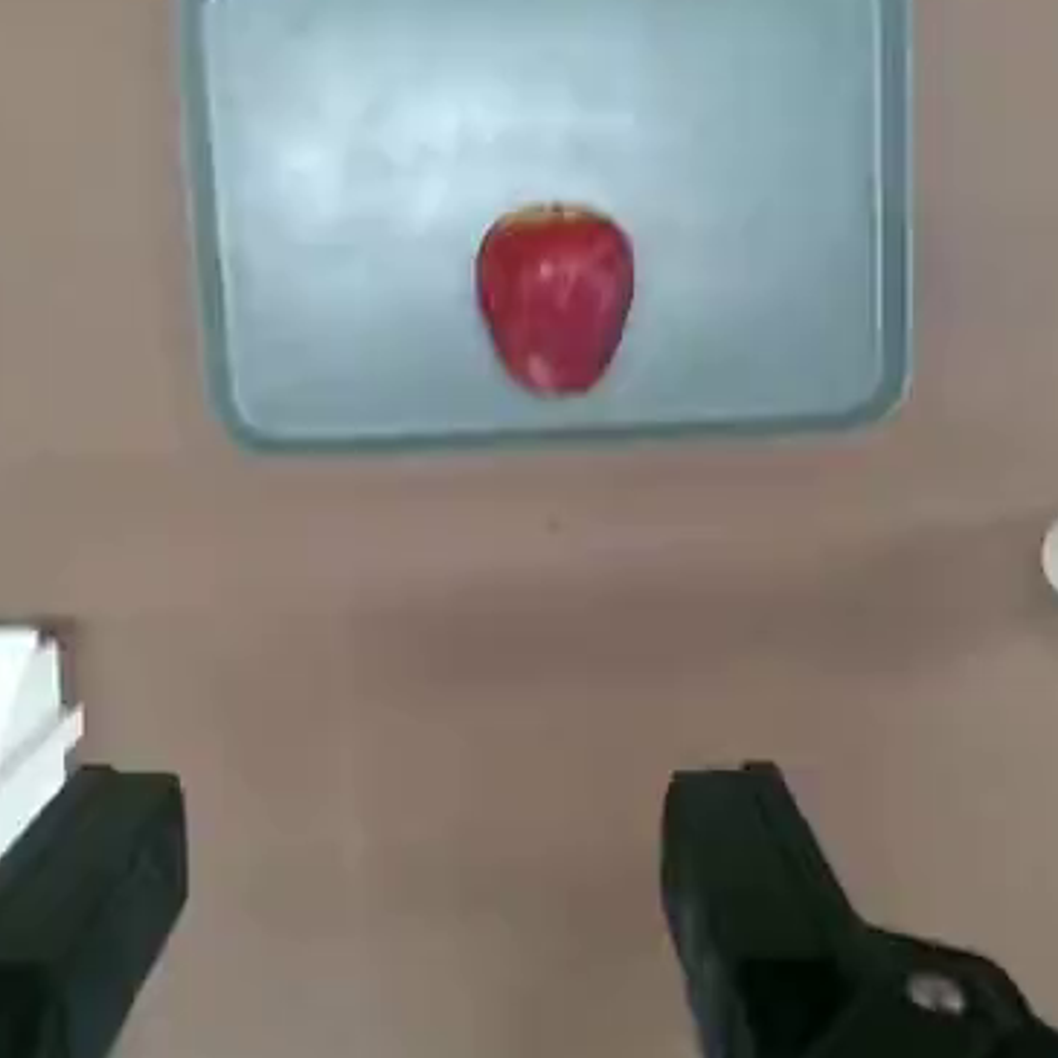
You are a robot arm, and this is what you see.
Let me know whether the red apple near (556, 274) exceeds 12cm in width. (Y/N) N.
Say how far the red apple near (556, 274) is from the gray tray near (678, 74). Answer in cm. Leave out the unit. 13.8
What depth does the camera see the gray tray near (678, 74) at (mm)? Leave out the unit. 549
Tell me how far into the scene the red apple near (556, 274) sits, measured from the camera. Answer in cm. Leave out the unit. 48.8
